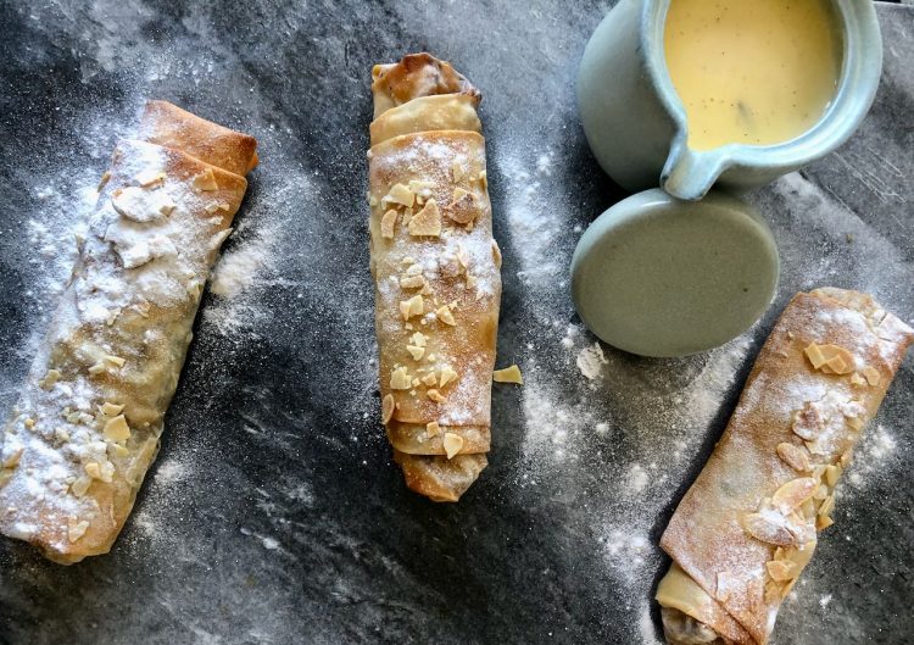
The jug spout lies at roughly thirty-eight centimetres from the camera.
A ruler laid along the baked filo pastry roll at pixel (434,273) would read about fifteen centimetres.
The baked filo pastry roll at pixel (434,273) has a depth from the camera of forty-one centimetres.
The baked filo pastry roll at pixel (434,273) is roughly four centimetres across.
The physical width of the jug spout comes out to two centimetres.
